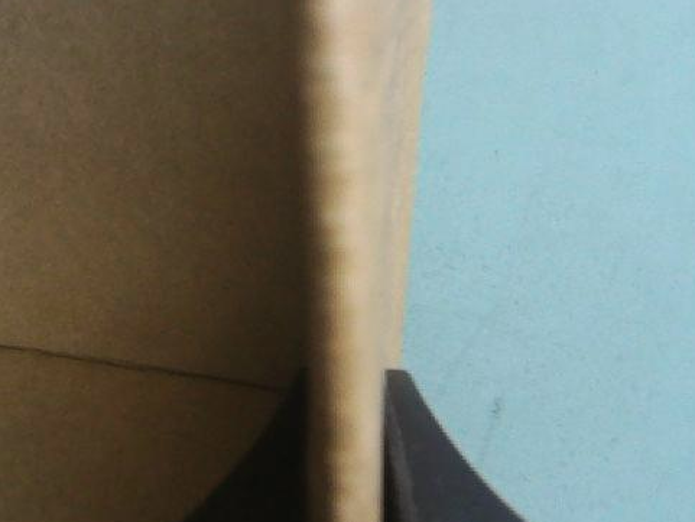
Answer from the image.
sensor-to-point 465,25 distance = 0.44m
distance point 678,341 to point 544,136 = 0.14m
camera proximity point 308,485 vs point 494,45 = point 308,485
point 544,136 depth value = 0.43m
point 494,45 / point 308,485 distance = 0.40m
